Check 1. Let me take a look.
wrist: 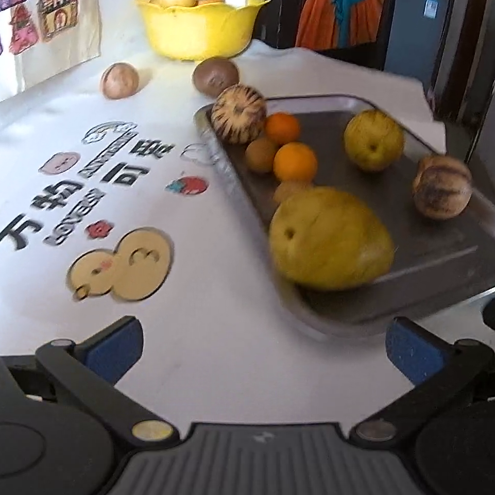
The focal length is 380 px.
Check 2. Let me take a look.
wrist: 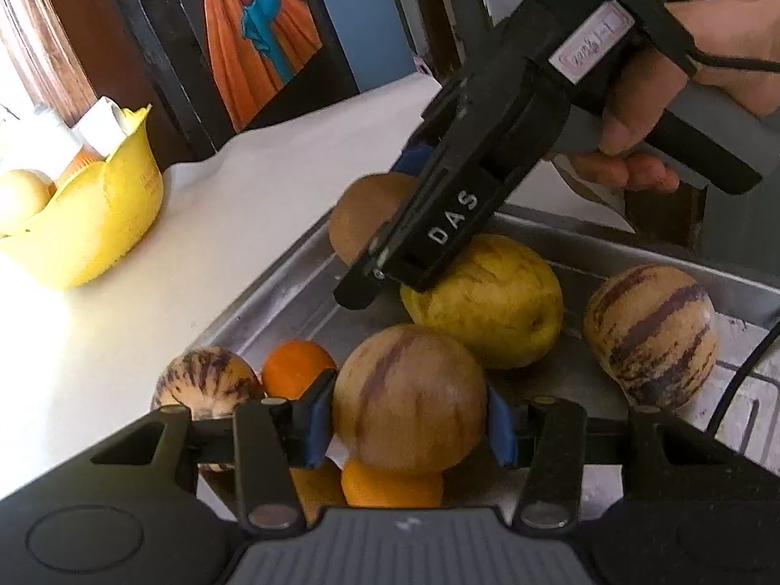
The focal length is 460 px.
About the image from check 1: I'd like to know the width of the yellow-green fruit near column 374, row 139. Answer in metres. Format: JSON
{"estimate_m": 0.049}

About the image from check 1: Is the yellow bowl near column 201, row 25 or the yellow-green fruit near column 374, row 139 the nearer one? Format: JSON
{"estimate": "yellow-green fruit"}

